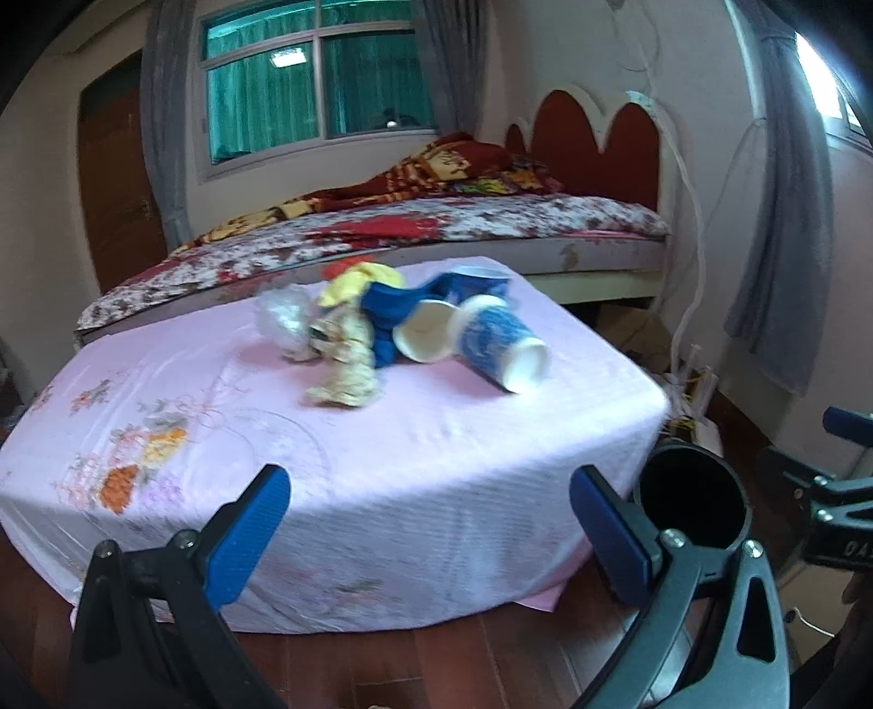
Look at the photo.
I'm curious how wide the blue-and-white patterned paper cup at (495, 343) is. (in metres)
about 0.063 metres
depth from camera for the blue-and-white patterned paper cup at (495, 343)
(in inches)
about 11.4 inches
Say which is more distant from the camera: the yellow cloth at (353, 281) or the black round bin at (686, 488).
the black round bin
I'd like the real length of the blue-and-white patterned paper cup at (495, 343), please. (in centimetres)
about 10.8 centimetres
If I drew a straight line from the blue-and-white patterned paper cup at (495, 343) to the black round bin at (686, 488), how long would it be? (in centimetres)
about 53.0 centimetres
